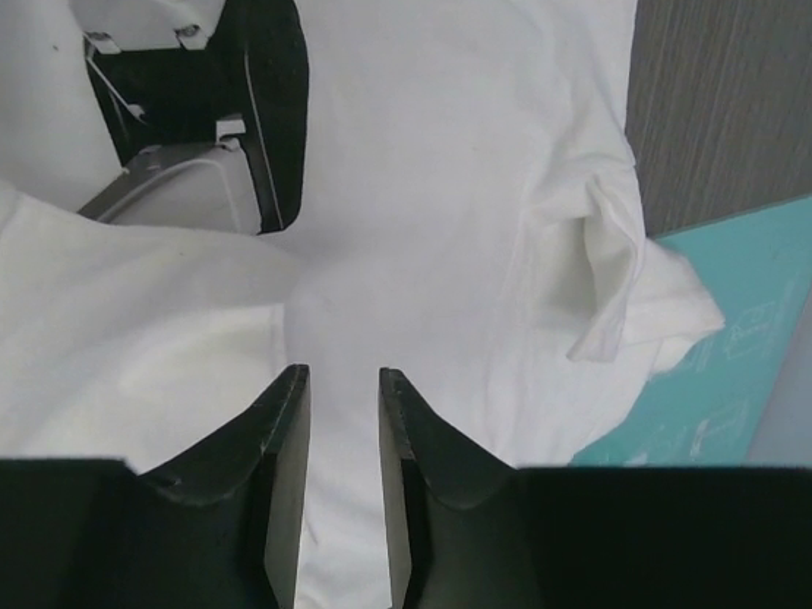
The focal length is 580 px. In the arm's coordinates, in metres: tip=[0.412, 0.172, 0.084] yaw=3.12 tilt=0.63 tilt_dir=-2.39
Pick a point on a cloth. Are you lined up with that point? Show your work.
Cloth: pixel (465, 242)
Where the gripper would land if lowered straight down: (265, 292)
Gap right in the picture ≈ 0.087 m
Gap up in the picture ≈ 0.005 m
Picture right, in the arm's axes = (cos(yaw), sin(yaw)) = (cos(3.12), sin(3.12)) = (-1.000, 0.022)
Picture up, in the arm's axes = (-sin(yaw), cos(yaw)) = (-0.022, -1.000)
Move = gap right · picture right + gap up · picture up = 0.087 · (-1.000, 0.022) + 0.005 · (-0.022, -1.000) = (-0.087, -0.003) m
New position = tip + move = (0.412, 0.172) + (-0.087, -0.003) = (0.325, 0.169) m
Distance to move = √((-0.087)² + (-0.003)²) = 0.087 m
Lined up (within 0.02 m)? 0.087 ≥ 0.02, so no
